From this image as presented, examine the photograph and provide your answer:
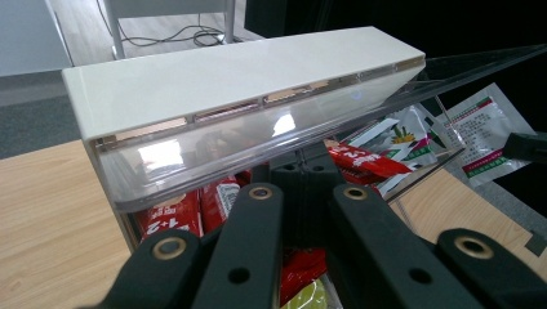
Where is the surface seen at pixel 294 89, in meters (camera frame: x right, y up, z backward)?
(0.014, 0.042, -0.180)

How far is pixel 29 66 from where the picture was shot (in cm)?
138.1

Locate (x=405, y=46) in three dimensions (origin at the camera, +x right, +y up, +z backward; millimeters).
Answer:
(122, 100, -257)

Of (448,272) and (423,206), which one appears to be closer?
(448,272)

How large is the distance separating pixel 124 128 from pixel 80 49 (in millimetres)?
2103

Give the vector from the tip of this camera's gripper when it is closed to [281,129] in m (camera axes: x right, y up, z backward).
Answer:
(-0.001, 0.007, -0.021)

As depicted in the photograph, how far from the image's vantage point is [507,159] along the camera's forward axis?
0.878ft

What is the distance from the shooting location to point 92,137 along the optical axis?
0.388 feet

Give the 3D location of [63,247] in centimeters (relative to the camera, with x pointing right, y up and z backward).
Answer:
(-24.6, -10.9, -32.5)

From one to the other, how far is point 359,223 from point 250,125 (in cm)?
9.0

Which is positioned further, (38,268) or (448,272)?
(38,268)

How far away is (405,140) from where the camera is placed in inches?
9.32

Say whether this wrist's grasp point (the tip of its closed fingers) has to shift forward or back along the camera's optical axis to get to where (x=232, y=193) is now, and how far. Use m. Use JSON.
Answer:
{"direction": "forward", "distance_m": 0.026}

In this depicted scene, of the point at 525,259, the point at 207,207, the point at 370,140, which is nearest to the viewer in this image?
the point at 207,207

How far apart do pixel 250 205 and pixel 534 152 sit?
0.991ft

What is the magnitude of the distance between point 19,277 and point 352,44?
0.41 metres

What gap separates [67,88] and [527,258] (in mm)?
601

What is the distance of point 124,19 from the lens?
7.036ft

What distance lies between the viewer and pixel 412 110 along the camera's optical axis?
24.5cm

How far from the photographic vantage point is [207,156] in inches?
4.09

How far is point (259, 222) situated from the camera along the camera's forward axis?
0.06m

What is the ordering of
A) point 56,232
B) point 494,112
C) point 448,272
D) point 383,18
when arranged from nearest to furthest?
1. point 448,272
2. point 494,112
3. point 56,232
4. point 383,18

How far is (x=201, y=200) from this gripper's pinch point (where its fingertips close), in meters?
0.06

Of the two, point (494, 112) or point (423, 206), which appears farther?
point (423, 206)

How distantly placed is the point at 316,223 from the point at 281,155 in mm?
26

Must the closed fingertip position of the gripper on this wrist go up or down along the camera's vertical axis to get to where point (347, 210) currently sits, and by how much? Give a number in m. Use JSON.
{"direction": "down", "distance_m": 0.018}

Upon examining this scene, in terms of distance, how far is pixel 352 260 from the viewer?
67 mm
